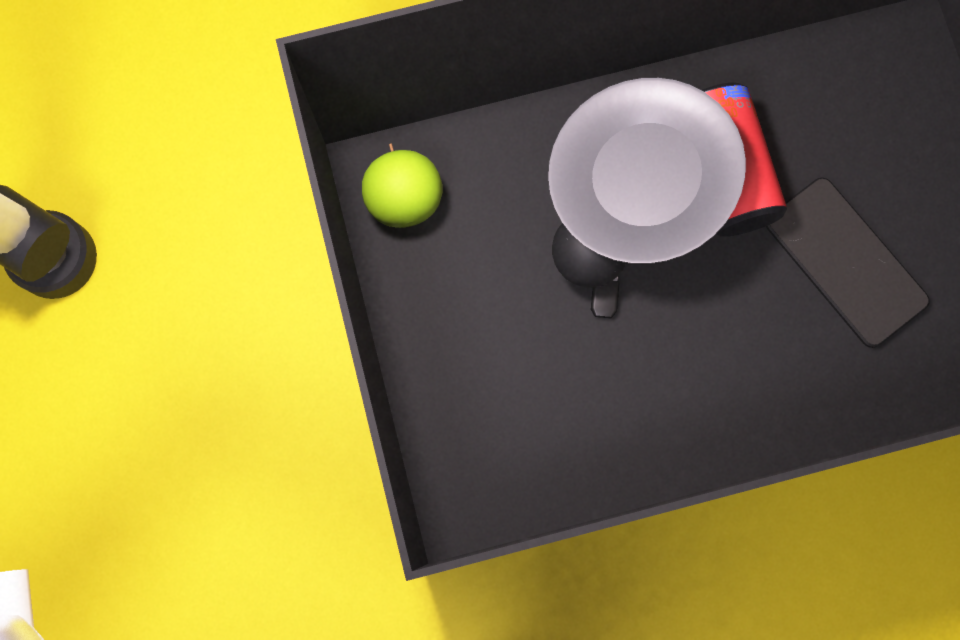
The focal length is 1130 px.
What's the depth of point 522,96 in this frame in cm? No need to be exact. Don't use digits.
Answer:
One hundred five centimetres
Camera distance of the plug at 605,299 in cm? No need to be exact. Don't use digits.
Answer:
One hundred centimetres
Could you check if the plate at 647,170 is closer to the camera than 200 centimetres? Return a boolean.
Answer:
True
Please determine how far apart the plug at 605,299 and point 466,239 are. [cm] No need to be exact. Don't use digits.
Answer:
Fourteen centimetres
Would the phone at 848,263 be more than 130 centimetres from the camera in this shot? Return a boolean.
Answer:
False
